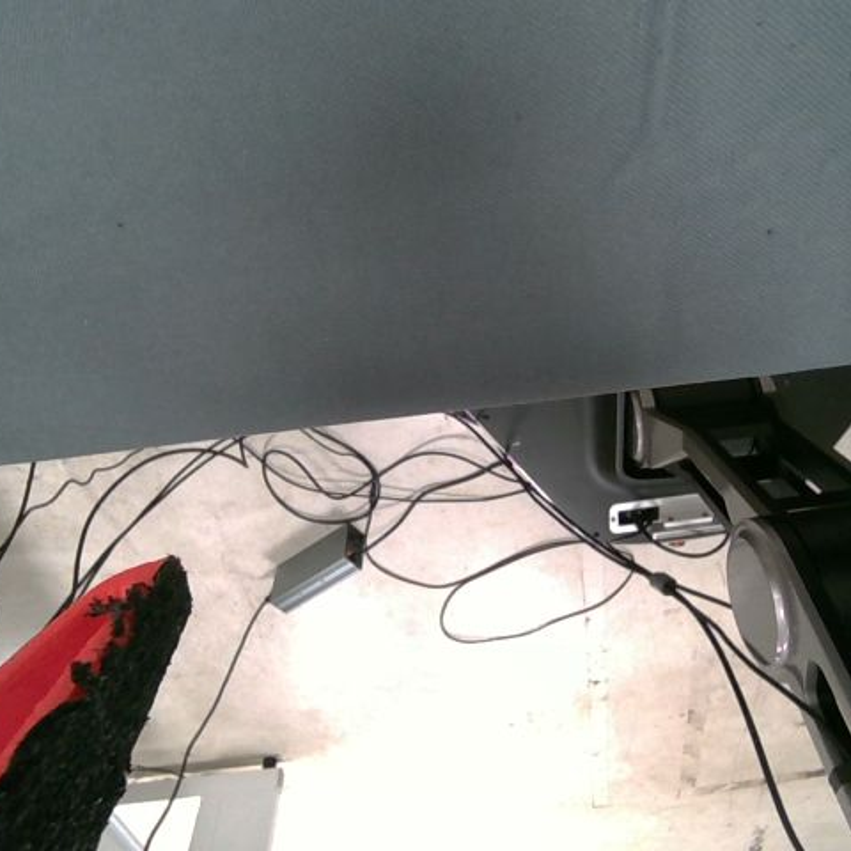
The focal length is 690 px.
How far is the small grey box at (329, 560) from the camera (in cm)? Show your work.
Physical size: about 22.1 cm
Edge pixels: (272, 599), (363, 538)
Size in the image = sqrt((363 - 272)^2 + (599 - 538)^2) = 110 px
Depth = focal length * physical size / size in the image = 690 * 22.1 / 110 = 138.6 cm
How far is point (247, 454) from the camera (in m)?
1.268
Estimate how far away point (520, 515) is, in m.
1.392
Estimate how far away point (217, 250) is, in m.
0.166
